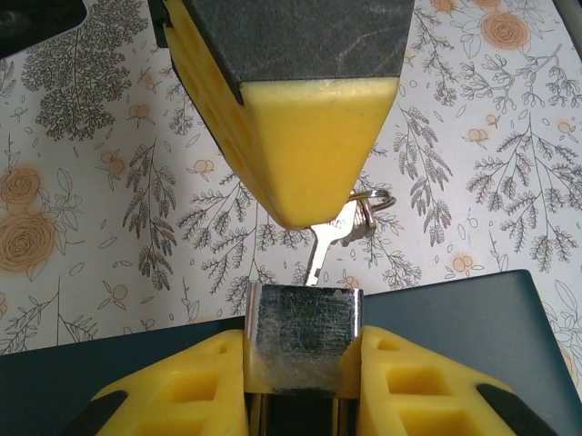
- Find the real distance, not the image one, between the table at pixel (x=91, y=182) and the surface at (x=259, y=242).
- Just about 12.7 cm.
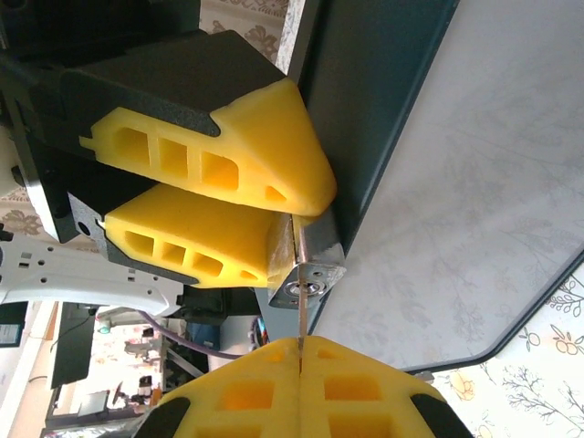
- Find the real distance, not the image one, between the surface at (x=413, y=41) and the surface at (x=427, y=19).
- Just about 0.5 cm.
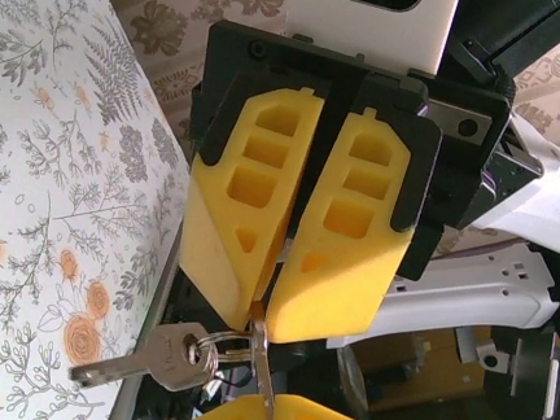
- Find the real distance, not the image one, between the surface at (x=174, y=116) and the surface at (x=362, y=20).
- Just about 56.6 cm.
